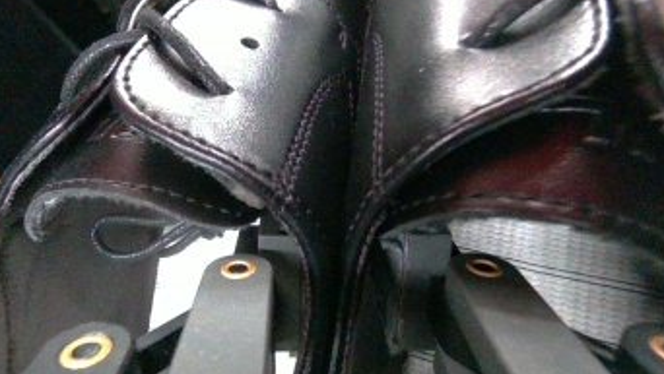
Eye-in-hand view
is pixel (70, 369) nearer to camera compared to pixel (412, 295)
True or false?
true
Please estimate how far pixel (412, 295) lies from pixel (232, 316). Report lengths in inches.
1.4 inches
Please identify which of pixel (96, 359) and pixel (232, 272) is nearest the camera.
pixel (96, 359)
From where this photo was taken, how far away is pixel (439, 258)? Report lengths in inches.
3.2 inches
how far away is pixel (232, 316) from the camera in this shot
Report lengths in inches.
2.5 inches
